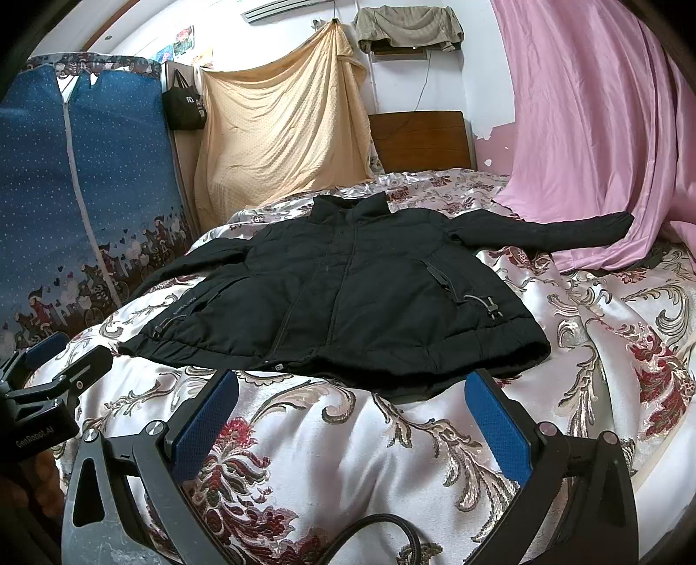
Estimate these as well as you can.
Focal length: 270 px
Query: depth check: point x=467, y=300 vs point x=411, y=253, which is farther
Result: Point x=411, y=253
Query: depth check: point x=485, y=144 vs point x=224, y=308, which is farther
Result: Point x=485, y=144
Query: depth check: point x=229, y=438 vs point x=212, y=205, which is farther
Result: Point x=212, y=205
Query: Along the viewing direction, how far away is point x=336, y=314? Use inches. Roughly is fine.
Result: 13 inches
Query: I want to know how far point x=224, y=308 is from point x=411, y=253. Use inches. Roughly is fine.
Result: 13 inches
